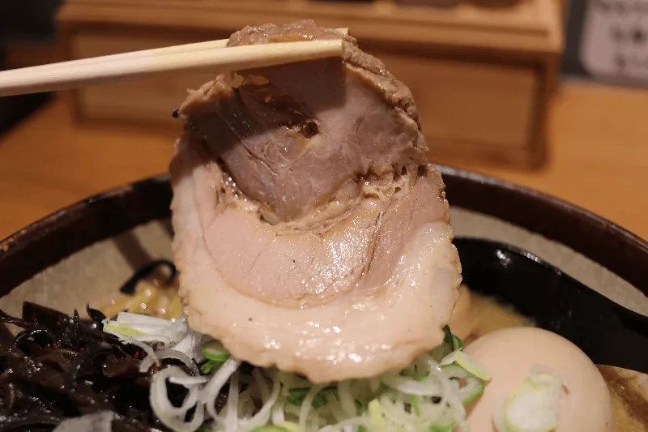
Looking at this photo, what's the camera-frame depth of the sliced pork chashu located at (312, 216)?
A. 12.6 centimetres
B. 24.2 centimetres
B
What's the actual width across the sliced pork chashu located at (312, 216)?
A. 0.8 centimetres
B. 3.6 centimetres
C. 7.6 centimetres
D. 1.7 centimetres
C
